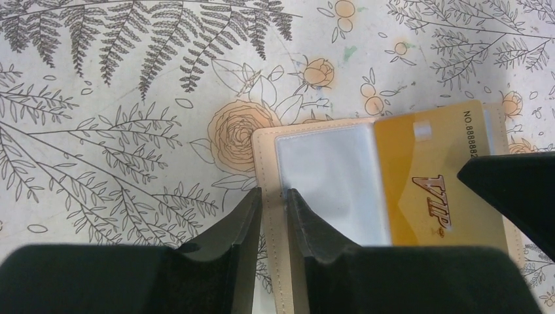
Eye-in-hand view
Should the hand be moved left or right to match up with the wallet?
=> right
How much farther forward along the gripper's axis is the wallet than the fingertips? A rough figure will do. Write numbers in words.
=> two centimetres
